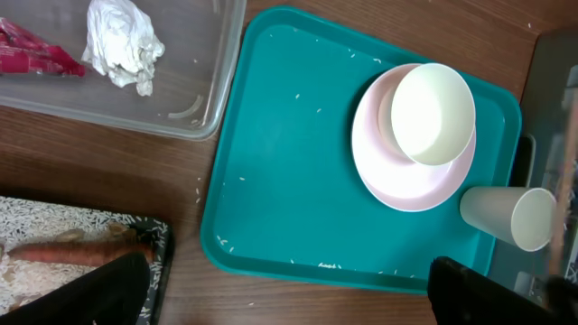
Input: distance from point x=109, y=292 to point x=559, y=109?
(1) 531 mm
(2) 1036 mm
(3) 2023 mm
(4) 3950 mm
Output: (1)
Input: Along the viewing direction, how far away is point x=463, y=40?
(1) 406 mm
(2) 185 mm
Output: (1)
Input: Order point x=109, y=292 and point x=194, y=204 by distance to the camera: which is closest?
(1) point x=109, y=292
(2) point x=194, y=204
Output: (1)
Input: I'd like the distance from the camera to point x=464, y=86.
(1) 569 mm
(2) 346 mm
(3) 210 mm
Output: (2)
